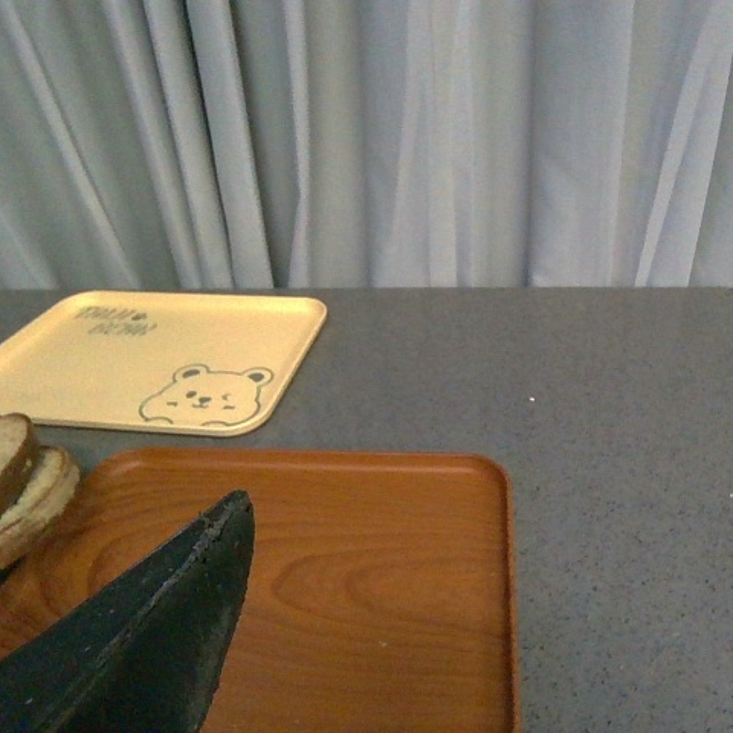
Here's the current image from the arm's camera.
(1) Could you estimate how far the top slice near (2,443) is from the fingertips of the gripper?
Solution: Roughly 15.5 inches.
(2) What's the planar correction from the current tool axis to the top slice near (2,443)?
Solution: Left 11.3 inches; down 6.0 inches.
